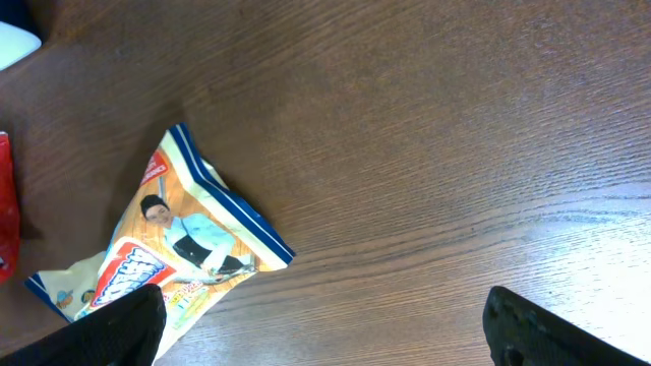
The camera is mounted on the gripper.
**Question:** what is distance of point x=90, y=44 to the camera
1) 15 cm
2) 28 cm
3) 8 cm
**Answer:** 2)

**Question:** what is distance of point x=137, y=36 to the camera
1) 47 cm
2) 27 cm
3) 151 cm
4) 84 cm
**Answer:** 2)

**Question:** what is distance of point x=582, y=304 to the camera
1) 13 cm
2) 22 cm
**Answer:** 2)

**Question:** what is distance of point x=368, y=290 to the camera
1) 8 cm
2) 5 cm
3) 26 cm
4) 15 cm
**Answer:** 3)

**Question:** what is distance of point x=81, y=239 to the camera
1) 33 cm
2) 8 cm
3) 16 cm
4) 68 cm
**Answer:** 1)

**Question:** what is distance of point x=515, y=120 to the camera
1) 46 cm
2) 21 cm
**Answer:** 2)

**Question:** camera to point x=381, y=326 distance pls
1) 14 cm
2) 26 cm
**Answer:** 2)

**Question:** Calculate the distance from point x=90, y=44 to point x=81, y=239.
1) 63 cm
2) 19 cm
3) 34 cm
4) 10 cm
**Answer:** 2)

